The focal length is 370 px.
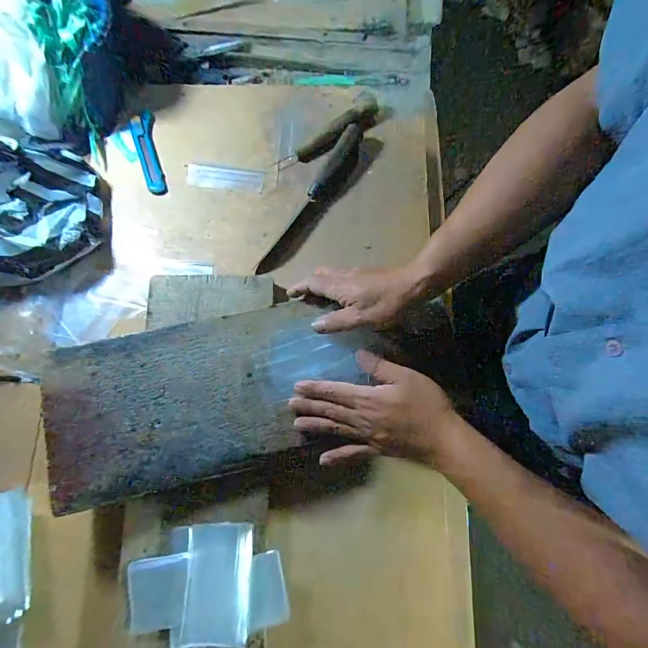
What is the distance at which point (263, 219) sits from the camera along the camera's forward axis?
525 mm

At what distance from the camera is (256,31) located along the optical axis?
581 millimetres

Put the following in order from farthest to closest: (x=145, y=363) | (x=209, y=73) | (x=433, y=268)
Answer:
1. (x=209, y=73)
2. (x=145, y=363)
3. (x=433, y=268)

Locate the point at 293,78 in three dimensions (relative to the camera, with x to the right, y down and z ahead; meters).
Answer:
(-0.051, -0.416, 0.622)

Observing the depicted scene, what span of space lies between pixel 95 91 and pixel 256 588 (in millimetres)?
661

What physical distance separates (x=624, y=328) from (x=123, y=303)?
538 millimetres

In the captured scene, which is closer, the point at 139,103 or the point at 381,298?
the point at 381,298

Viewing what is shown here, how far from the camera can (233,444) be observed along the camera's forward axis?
410 mm

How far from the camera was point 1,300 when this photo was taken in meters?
0.492

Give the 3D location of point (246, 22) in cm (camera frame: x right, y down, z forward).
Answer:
(-12.1, -47.4, 57.7)

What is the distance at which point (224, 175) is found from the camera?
536 millimetres

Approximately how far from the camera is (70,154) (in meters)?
0.525

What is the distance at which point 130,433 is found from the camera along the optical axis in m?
0.404

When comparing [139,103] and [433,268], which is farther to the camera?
[139,103]

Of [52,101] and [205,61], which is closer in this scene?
[52,101]

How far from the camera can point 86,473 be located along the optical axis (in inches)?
15.42

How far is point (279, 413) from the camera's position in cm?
41.4

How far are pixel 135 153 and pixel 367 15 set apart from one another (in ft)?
1.369

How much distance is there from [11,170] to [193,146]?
0.227 meters

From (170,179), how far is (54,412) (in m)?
0.344

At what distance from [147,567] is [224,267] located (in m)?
0.365

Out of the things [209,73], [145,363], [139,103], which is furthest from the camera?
[209,73]

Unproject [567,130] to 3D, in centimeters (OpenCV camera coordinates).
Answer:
(21.2, -16.8, 31.8)
